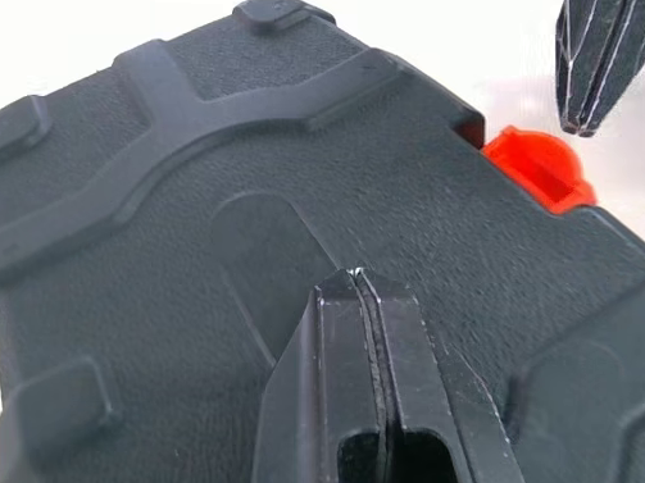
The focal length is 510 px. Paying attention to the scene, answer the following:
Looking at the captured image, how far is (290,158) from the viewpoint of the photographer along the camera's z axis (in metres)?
0.123

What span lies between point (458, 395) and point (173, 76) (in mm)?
119

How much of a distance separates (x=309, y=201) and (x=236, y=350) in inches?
1.47

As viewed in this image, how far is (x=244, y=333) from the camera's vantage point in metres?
0.100

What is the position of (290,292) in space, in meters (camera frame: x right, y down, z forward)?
(-0.007, 0.011, 0.104)

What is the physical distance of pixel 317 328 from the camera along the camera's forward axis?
0.074 m

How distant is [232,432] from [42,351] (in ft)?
0.148

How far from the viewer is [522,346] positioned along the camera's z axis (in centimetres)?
9.1

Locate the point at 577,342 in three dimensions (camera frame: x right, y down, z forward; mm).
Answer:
(46, 18, 92)

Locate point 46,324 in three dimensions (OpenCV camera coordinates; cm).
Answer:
(-5.8, 1.8, 10.5)

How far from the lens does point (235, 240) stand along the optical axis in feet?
0.365

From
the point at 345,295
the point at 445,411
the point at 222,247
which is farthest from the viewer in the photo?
the point at 222,247

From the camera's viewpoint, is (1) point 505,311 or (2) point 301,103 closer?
(1) point 505,311

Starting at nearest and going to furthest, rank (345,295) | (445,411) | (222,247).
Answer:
(445,411)
(345,295)
(222,247)

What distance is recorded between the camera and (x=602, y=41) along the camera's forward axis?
0.461 feet

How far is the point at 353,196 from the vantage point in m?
0.115

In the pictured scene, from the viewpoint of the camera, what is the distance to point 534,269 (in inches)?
3.98

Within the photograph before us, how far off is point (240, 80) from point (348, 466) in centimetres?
11.2

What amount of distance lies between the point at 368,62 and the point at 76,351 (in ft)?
0.339

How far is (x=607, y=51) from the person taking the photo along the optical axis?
0.459ft

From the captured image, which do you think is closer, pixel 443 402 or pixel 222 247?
pixel 443 402

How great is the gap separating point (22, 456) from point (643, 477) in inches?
4.07

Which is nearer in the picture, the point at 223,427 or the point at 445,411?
the point at 445,411
